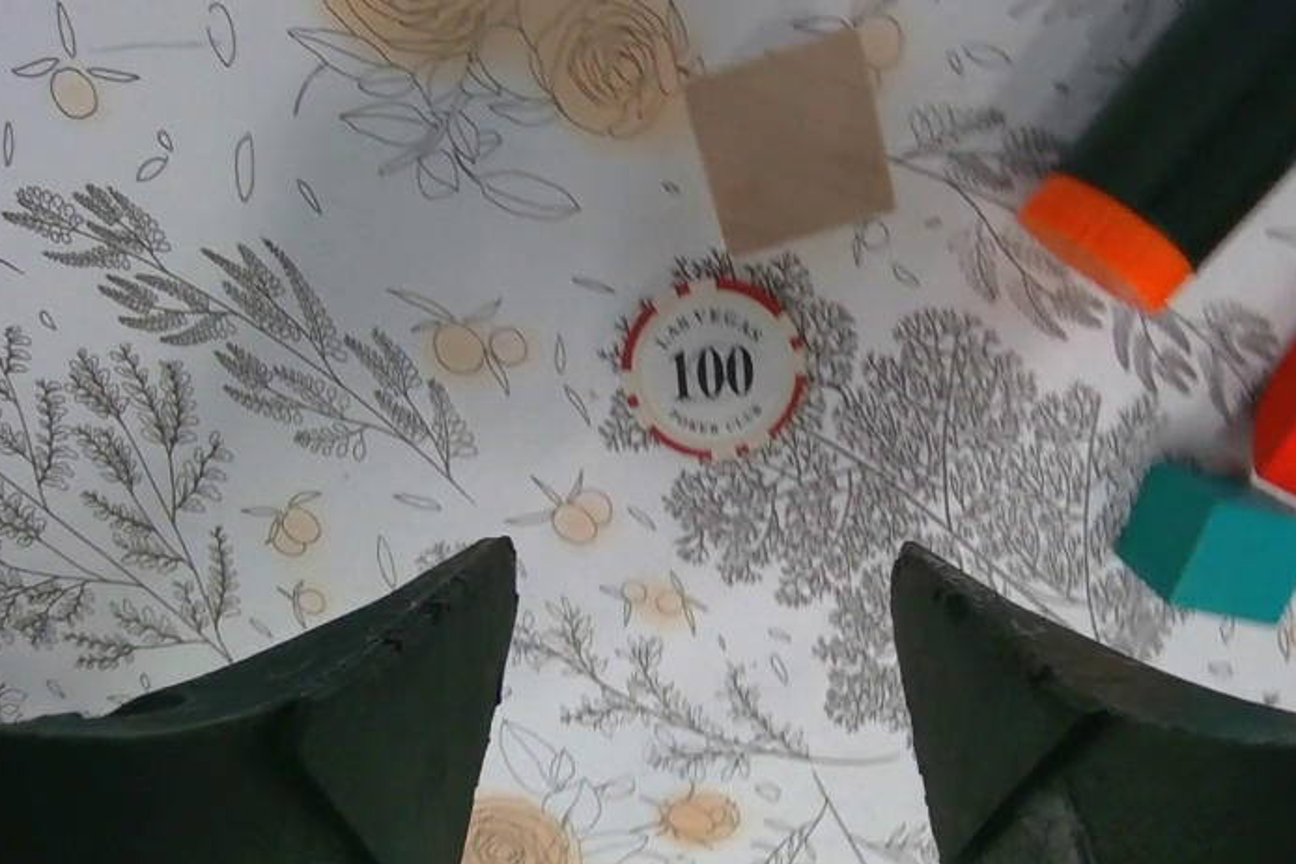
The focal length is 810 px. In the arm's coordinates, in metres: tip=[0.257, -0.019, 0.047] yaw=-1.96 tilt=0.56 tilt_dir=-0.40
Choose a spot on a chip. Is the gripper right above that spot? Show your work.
Chip: pixel (712, 353)
Where the gripper would land: (696, 484)
Error right in the image ~ 0.004 m
Error up in the image ~ 0.031 m
Image right, in the arm's axes = (cos(yaw), sin(yaw)) = (cos(-1.96), sin(-1.96)) = (-0.379, -0.925)
Image up, in the arm's axes = (-sin(yaw), cos(yaw)) = (0.925, -0.379)
Move = error right * image right + error up * image up = 0.004 * (-0.379, -0.925) + 0.031 * (0.925, -0.379) = (0.027, -0.015) m
New position = tip + move = (0.257, -0.019) + (0.027, -0.015) = (0.284, -0.034) m
Length of the move = sqrt(0.027**2 + (-0.015)**2) = 0.031 m
Lined up (within 0.02 m)? 0.031 >= 0.02, so no
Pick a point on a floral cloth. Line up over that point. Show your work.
Floral cloth: pixel (305, 222)
Where the gripper would land: (696, 484)
Error right in the image ~ -0.083 m
Error up in the image ~ 0.058 m
Image right, in the arm's axes = (cos(yaw), sin(yaw)) = (cos(-1.96), sin(-1.96)) = (-0.379, -0.925)
Image up, in the arm's axes = (-sin(yaw), cos(yaw)) = (0.925, -0.379)
Move = error right * image right + error up * image up = -0.083 * (-0.379, -0.925) + 0.058 * (0.925, -0.379) = (0.085, 0.055) m
New position = tip + move = (0.257, -0.019) + (0.085, 0.055) = (0.342, 0.036) m
Length of the move = sqrt(0.085**2 + 0.055**2) = 0.101 m
Already lined up (within 0.02 m)? 0.101 >= 0.02, so no
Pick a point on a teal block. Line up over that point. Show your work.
Teal block: pixel (1218, 545)
Where the gripper would land: (696, 484)
Error right in the image ~ 0.107 m
Error up in the image ~ -0.004 m
Image right, in the arm's axes = (cos(yaw), sin(yaw)) = (cos(-1.96), sin(-1.96)) = (-0.379, -0.925)
Image up, in the arm's axes = (-sin(yaw), cos(yaw)) = (0.925, -0.379)
Move = error right * image right + error up * image up = 0.107 * (-0.379, -0.925) + (-0.004) * (0.925, -0.379) = (-0.044, -0.097) m
New position = tip + move = (0.257, -0.019) + (-0.044, -0.097) = (0.213, -0.116) m
Length of the move = sqrt((-0.044)**2 + (-0.097)**2) = 0.107 m
Already lined up (within 0.02 m)? 0.107 >= 0.02, so no
